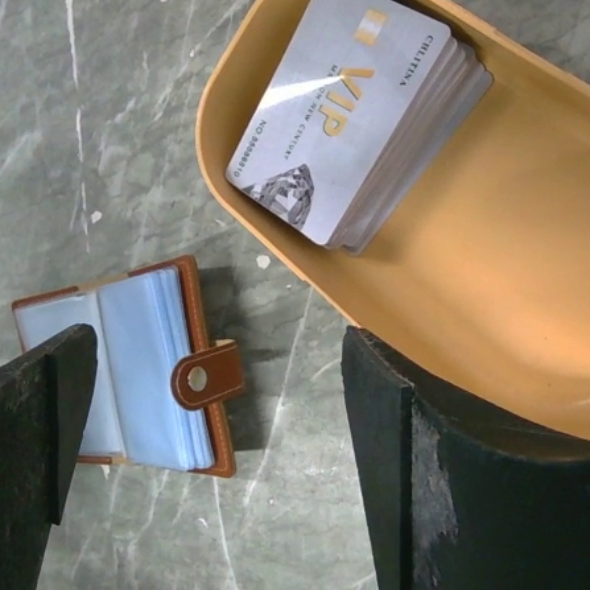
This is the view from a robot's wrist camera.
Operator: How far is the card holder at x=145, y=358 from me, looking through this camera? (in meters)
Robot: 0.288m
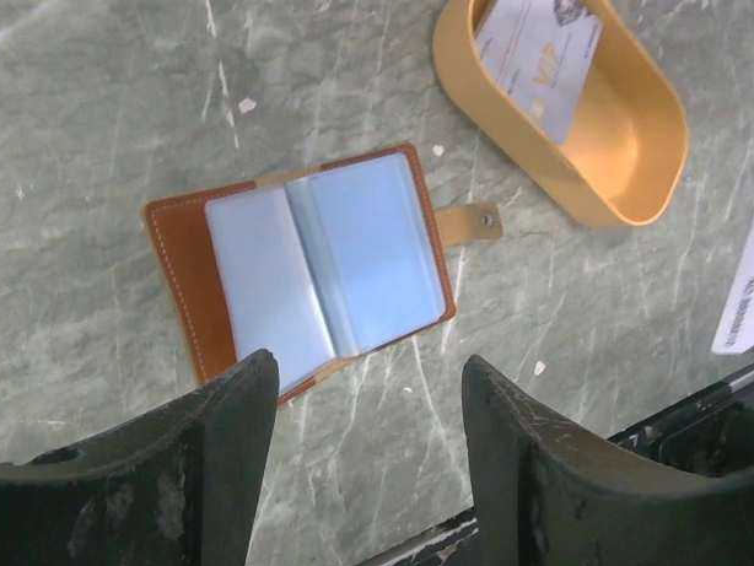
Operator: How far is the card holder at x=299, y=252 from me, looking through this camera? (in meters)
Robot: 0.258m
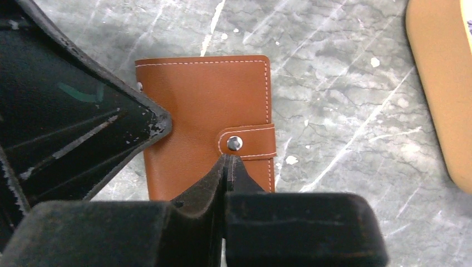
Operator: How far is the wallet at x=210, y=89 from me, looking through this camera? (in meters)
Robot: 0.146m
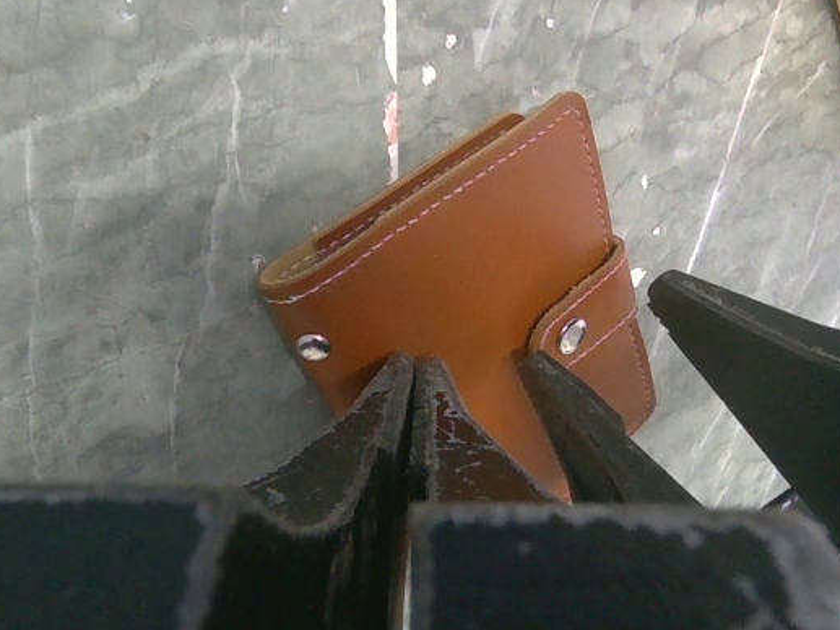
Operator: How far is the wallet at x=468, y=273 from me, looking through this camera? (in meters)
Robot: 0.147m
